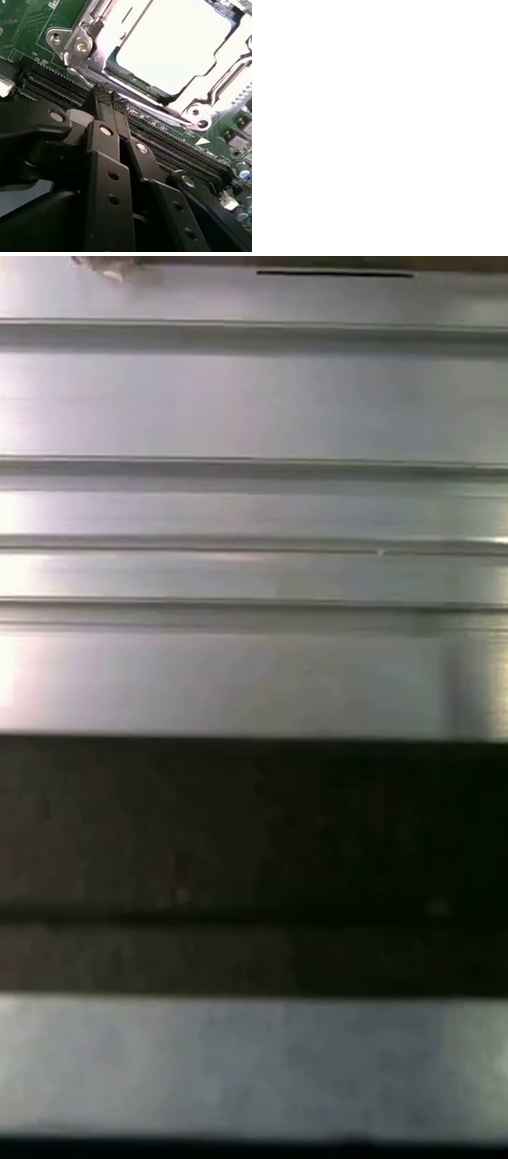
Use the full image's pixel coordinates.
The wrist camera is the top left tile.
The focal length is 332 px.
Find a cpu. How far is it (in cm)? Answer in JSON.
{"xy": [172, 42], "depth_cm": 15.2}
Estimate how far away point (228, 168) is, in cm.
19.9
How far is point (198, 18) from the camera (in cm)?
14.6
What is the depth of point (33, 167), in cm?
10.7
